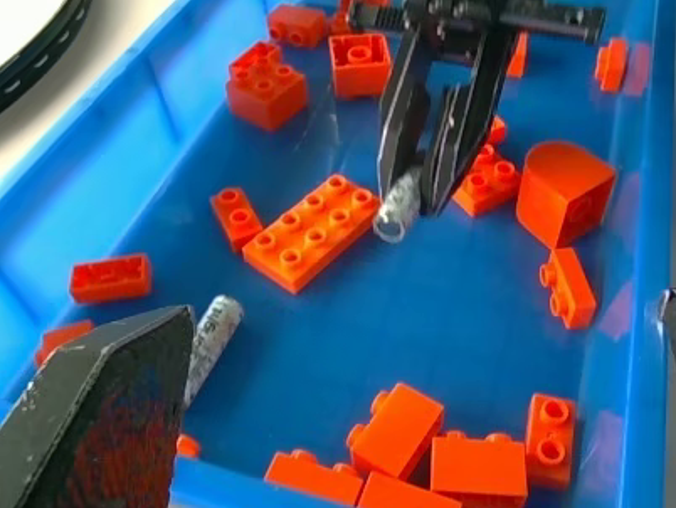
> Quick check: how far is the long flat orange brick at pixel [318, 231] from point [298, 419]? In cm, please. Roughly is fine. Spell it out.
eight centimetres
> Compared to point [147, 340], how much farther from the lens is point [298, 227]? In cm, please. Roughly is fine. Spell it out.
twenty centimetres
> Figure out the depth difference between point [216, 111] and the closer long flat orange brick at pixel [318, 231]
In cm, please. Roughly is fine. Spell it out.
seven centimetres
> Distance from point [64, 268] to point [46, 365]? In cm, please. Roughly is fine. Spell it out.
twenty-one centimetres
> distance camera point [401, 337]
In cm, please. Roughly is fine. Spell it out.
twenty-five centimetres
